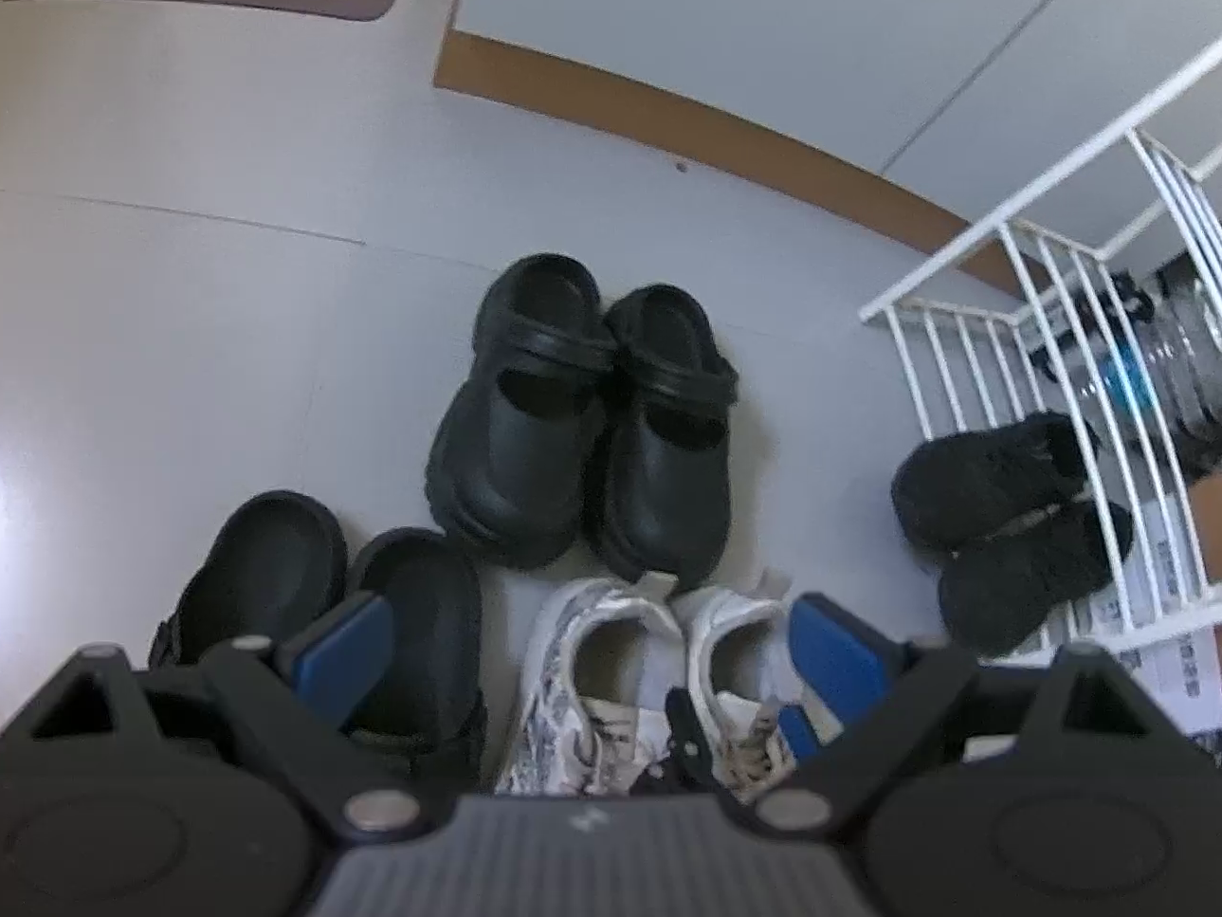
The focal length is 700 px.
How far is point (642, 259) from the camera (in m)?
0.661
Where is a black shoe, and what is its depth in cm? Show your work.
Location: (518, 432)
Edges: (457, 392), (601, 427)
Apparent size = √((601 - 457)² + (427 - 392)²) = 148 px
True size ≈ 10.5 cm
Depth = focal length · true size / apparent size = 700 · 10.5 / 148 = 49.7 cm
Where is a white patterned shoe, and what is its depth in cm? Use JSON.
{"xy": [602, 669], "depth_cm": 46.2}
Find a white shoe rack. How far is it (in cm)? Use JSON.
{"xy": [971, 356], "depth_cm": 75.2}
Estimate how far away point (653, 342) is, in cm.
55.7
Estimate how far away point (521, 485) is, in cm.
45.5
